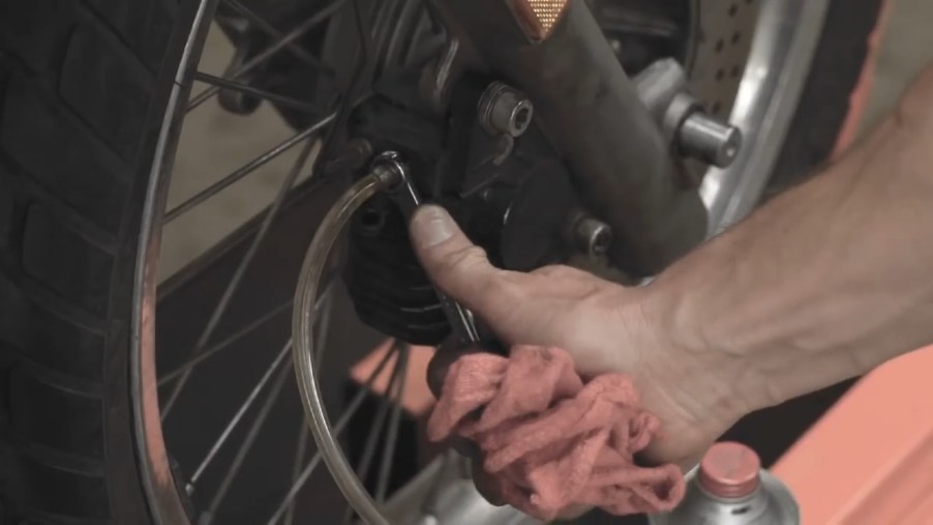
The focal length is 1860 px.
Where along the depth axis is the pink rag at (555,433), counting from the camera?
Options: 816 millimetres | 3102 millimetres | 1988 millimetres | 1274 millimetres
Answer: 816 millimetres
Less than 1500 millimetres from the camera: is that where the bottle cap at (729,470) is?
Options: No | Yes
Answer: Yes
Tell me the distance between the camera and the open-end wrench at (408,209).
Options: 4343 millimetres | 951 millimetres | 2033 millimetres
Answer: 951 millimetres
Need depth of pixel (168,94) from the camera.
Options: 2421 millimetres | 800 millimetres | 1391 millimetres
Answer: 800 millimetres
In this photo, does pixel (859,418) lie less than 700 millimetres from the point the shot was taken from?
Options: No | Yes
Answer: No
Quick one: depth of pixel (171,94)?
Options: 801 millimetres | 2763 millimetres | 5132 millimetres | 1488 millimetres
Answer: 801 millimetres
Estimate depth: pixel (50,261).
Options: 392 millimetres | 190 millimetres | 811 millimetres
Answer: 811 millimetres
